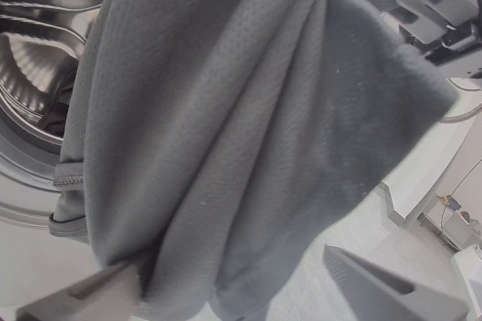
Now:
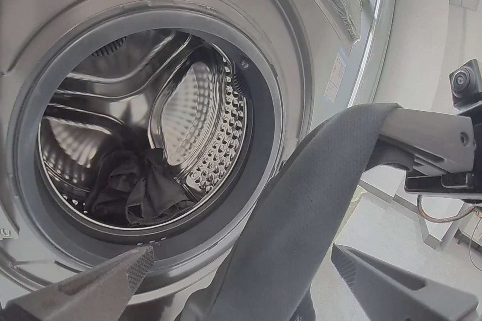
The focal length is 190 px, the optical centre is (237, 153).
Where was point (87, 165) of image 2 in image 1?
[45, 91]
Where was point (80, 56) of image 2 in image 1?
moved
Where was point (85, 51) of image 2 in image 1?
moved
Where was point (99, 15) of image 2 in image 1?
moved
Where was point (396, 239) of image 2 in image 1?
[362, 210]
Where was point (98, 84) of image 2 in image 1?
out of view
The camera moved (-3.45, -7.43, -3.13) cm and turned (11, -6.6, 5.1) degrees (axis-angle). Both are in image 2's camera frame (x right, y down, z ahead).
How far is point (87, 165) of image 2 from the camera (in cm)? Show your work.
In image 1: (45, 91)
Lens distortion: too large to triangulate
Depth ≈ 38.3 cm
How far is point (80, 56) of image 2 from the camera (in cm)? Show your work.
In image 1: it moved, so can't triangulate
Depth ≈ 9.8 cm
